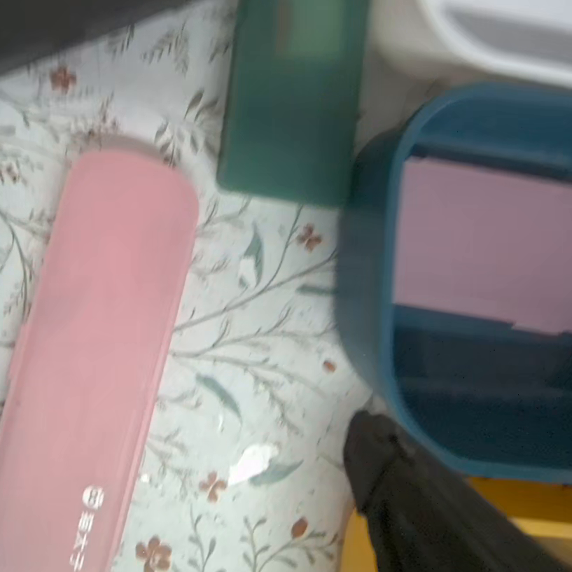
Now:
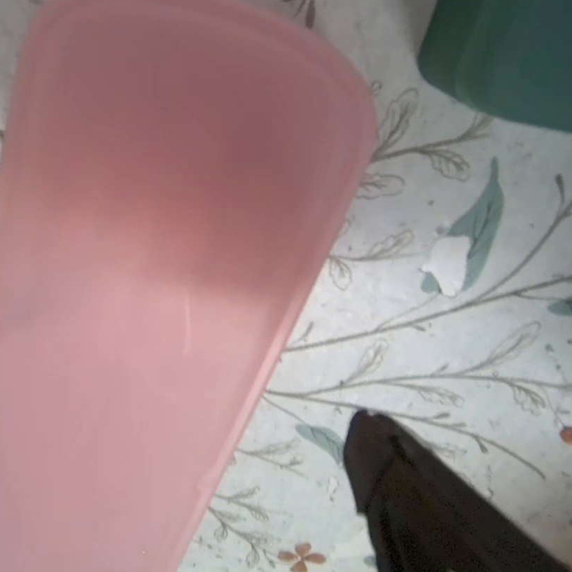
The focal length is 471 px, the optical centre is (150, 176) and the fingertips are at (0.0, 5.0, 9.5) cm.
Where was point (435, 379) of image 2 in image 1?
[257, 337]
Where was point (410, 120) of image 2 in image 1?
[218, 207]
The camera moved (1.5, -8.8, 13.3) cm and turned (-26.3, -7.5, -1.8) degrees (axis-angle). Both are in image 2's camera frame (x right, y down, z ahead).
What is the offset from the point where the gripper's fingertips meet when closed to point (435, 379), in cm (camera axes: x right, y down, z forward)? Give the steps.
In image 1: (257, 337)
Lens distortion: small
Corrected for the turn = (257, 337) rotated by (26.3, 7.5, 1.8) degrees = (316, 120)
Parallax in y = 120 - 379 = -259 px
Pixels from centre = 120 - 176 = -56 px
Depth = (focal length · move down - pixels from centre · move ahead) / parallax = (471 · (-8.8) - (-56) · 13.3) / (-259) = (-4144.8 - (-744.8)) / (-259) = -3400 / (-259) = 13.1 cm
Right of the camera ≈ 8.0 cm
Down from the camera ≈ 5.3 cm
From the fingertips = (right, down, depth) - fingertips = (8.0, 5.3, 13.1) - (0.0, 5.0, 9.5) = (8.0, 0.3, 3.6) cm
Between the fingers? no
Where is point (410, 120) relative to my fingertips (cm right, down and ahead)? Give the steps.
In image 1: (218, 207)
Lens distortion: small
Corrected for the turn = (218, 207) rotated by (26.3, 7.5, 1.8) degrees = (294, -19)
Parallax in y = -19 - 120 = -139 px
Pixels from centre = -19 - 176 = -195 px
Depth = (focal length · move down - pixels from centre · move ahead) / parallax = (471 · (-8.8) - (-195) · 13.3) / (-139) = (-4144.8 - (-2593.5)) / (-139) = -1551.3 / (-139) = 11.2 cm
Right of the camera = (x - centre x) · depth / focal length = (410 - 150) · 11.2 / 471 = 6.2 cm
Down from the camera = (y - centre y) · depth / focal length = (120 - 176) · 11.2 / 471 = -1.3 cm
From the fingertips = (right, down, depth) - fingertips = (6.2, -1.3, 11.2) - (0.0, 5.0, 9.5) = (6.2, -6.3, 1.7) cm
Between the fingers? no
